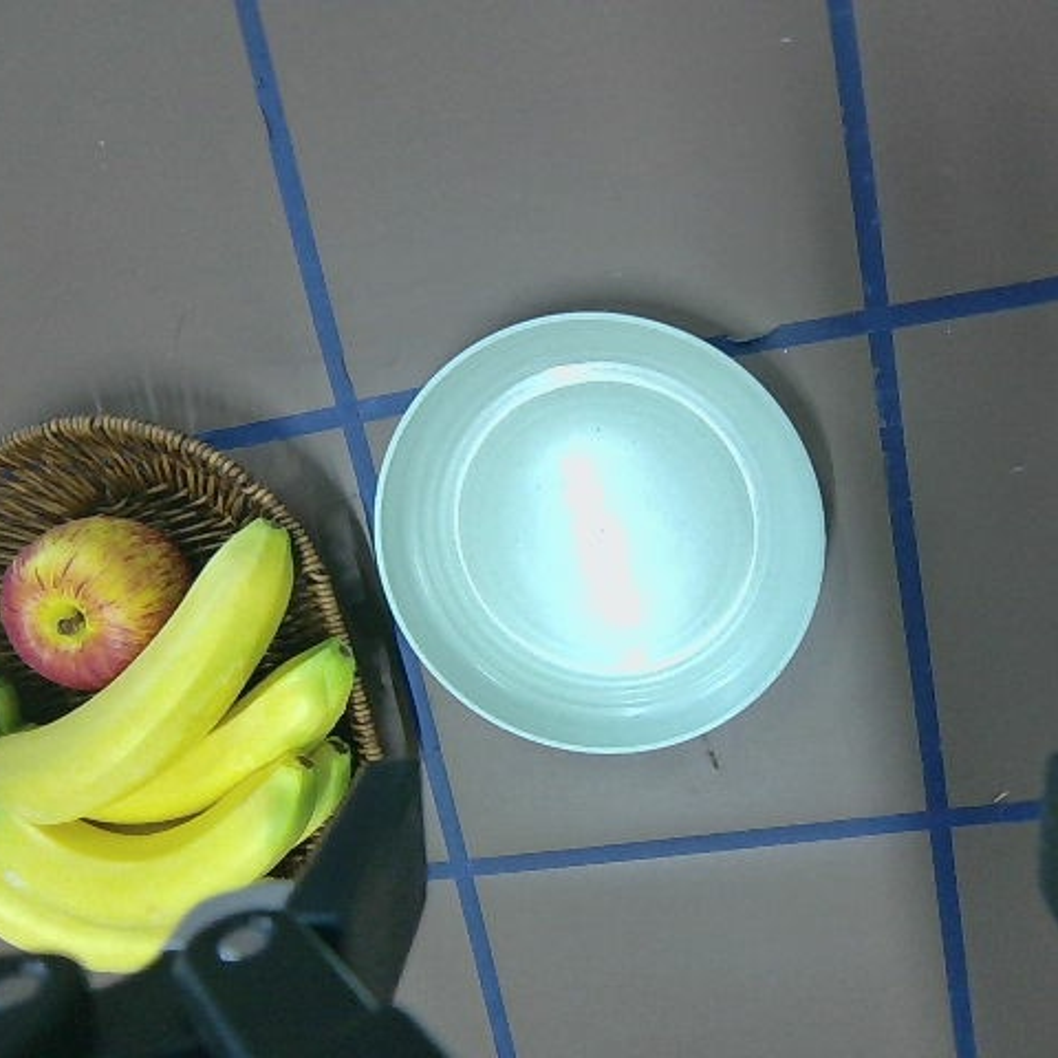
The pale mint plate located at 602,519 width (inches)? 7.7 inches
the depth at the pale mint plate located at 602,519 (inches)? 18.1 inches
